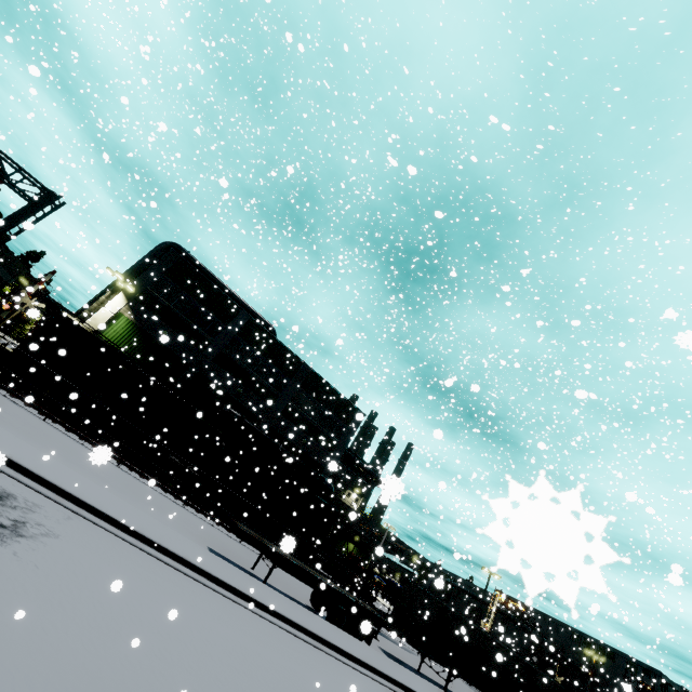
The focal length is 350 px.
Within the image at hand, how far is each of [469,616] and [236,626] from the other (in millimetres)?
74023

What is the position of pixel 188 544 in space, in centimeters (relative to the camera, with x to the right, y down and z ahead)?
(-587, 741, 1291)

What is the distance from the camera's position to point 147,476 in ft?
65.5

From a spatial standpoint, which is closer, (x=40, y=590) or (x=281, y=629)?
(x=40, y=590)

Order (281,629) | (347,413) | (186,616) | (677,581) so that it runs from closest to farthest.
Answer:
1. (677,581)
2. (186,616)
3. (281,629)
4. (347,413)

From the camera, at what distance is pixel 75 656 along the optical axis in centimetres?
488

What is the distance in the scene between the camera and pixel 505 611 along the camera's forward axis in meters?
59.7

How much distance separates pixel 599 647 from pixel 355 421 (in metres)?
81.5

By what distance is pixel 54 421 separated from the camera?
1836cm

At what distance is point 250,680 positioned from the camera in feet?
24.0

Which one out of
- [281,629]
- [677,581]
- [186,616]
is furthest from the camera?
[281,629]

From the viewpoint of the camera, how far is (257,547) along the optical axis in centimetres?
1639

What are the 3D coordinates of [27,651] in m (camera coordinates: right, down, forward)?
(-4.11, 3.94, 4.46)

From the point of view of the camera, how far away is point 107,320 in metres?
27.6

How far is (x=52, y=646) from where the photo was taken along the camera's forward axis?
4809 mm

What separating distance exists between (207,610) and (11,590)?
17.6 feet

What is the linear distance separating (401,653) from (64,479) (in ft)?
79.6

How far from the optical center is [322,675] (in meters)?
10.2

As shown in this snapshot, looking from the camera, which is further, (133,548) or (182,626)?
(133,548)

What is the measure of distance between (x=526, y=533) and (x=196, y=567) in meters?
13.7

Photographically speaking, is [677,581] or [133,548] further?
[133,548]

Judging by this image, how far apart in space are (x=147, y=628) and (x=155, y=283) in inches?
1130

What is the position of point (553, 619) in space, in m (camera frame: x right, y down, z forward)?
(47.09, 62.09, 78.69)
